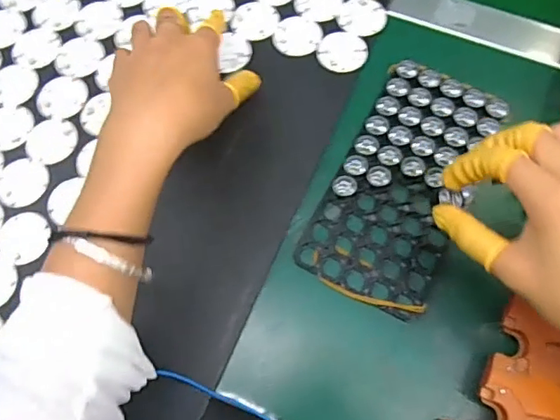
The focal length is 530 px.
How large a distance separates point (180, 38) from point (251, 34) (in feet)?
0.392

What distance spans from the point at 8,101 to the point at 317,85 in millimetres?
260

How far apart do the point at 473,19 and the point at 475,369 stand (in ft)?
0.974

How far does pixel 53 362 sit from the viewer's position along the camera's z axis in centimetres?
27.0

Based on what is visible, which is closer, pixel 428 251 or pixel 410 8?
pixel 428 251

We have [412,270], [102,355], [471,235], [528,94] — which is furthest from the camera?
[528,94]

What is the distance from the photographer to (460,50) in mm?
465

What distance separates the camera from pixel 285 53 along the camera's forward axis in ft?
1.502

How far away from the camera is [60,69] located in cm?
45.8

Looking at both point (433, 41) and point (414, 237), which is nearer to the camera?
point (414, 237)

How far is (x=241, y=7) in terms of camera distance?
0.471 meters

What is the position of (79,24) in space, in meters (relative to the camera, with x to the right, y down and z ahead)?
(-0.177, -0.164, 0.471)

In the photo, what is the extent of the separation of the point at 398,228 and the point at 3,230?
30.3 centimetres

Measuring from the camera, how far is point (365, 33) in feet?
1.500

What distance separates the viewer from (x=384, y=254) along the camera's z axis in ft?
1.316

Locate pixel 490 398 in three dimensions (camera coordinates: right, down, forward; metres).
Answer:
(0.137, 0.122, 0.346)

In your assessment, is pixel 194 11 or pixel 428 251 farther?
pixel 194 11

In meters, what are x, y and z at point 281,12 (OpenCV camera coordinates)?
(0.001, -0.174, 0.470)

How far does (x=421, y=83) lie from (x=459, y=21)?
82mm

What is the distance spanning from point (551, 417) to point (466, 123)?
0.723 ft

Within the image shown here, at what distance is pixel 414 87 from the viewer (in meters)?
0.436

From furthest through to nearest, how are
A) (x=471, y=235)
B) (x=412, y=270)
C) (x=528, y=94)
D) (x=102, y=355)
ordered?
(x=528, y=94), (x=412, y=270), (x=471, y=235), (x=102, y=355)

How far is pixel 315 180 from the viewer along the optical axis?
419 millimetres
